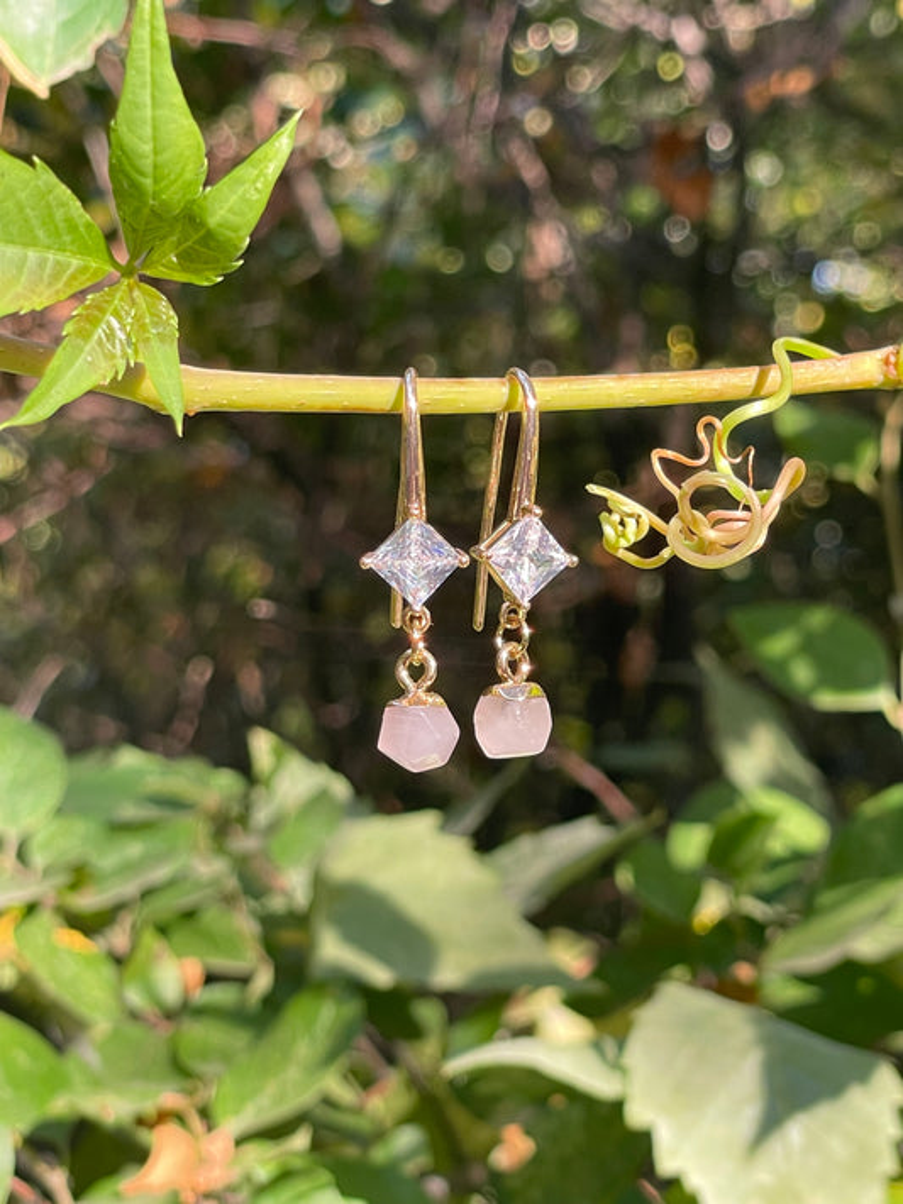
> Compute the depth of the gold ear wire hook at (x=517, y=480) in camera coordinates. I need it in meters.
0.165
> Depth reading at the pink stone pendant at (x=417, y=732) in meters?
0.164
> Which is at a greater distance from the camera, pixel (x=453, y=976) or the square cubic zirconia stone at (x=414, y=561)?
pixel (x=453, y=976)
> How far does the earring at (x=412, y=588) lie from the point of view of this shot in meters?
0.161
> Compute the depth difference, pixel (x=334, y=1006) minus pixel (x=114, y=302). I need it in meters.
0.086
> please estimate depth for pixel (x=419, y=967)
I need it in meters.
0.245
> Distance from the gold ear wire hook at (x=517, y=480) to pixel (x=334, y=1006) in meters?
0.099
